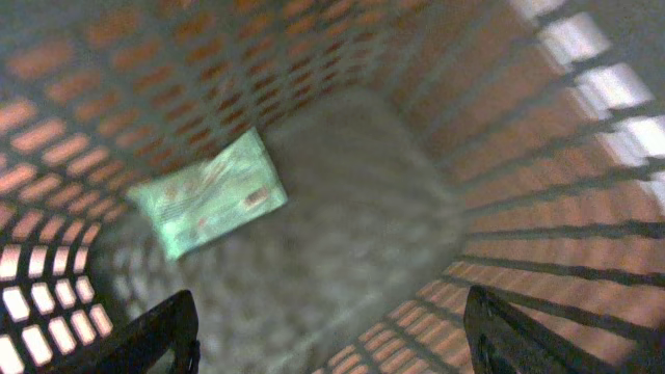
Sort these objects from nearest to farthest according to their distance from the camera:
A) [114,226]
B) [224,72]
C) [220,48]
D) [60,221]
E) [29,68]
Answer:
[29,68]
[220,48]
[224,72]
[60,221]
[114,226]

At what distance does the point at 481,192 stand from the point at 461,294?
0.100 metres

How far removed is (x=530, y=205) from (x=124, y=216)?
38.3 cm

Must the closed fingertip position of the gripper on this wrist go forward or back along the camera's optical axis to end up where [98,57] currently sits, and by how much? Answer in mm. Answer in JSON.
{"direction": "forward", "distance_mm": 85}

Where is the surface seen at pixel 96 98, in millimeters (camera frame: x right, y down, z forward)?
(-143, -54, 201)

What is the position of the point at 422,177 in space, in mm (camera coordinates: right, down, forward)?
(101, -13, 386)

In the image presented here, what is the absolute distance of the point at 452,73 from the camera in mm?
286

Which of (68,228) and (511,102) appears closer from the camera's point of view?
(511,102)

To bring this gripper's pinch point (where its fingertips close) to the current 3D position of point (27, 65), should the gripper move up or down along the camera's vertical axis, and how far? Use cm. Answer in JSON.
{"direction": "up", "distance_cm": 9.3}

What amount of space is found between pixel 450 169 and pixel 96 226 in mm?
356

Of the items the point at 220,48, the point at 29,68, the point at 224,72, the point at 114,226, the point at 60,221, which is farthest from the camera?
the point at 114,226

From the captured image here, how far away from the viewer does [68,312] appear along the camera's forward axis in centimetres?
27.8

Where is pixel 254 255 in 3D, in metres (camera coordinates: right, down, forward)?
(-0.083, 0.069, 0.350)

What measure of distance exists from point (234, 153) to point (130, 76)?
0.138m

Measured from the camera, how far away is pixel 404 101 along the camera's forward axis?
1.172 ft

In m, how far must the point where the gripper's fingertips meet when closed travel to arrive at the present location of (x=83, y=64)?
0.186

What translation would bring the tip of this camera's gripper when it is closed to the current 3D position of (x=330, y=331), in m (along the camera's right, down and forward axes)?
(-0.002, 0.113, 0.248)

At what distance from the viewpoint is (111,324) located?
0.315m

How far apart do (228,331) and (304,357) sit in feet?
0.266

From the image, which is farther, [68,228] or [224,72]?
[68,228]

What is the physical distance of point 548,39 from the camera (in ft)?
0.686

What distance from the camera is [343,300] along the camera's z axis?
35.1cm

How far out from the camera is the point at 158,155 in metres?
0.285

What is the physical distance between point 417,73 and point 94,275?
1.201ft

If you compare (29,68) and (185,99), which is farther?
(185,99)

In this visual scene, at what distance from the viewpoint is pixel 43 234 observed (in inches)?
10.48

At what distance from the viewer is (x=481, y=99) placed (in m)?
0.276
